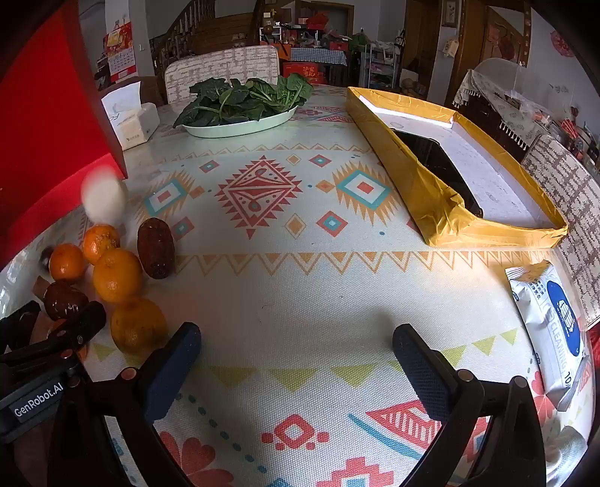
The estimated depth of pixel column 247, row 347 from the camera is 11.2 centimetres.
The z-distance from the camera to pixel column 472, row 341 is 10.7 centimetres.
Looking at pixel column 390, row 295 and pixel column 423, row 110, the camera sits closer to pixel column 390, row 295.
